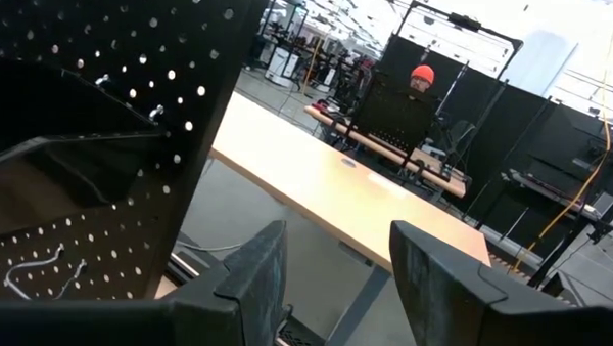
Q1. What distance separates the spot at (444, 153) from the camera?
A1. The range from the camera to the spot at (444, 153) is 2.465 m.

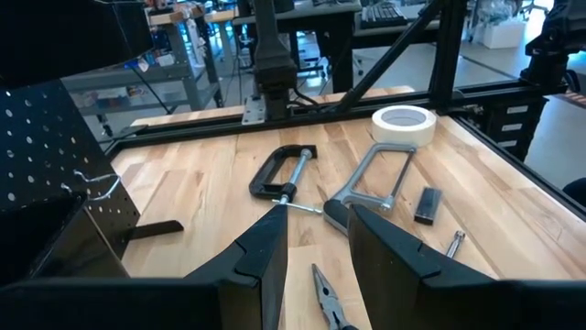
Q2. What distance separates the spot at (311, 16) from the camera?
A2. The range from the camera to the spot at (311, 16) is 1.039 m.

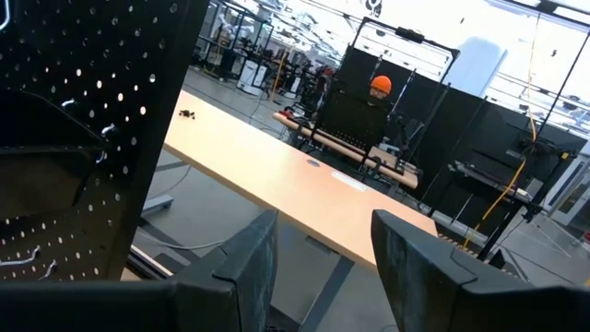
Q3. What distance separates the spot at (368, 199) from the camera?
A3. The range from the camera to the spot at (368, 199) is 1.379 m.

